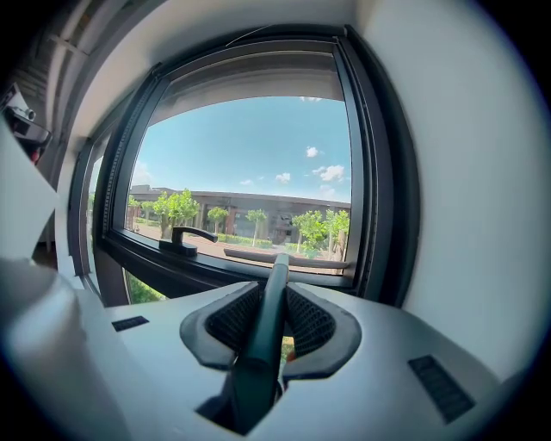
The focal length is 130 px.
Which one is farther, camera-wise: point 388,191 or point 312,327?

Farther: point 388,191

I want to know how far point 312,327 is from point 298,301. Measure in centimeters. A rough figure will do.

Around 2 centimetres, point to point.

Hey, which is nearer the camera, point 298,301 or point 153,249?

Closer: point 298,301

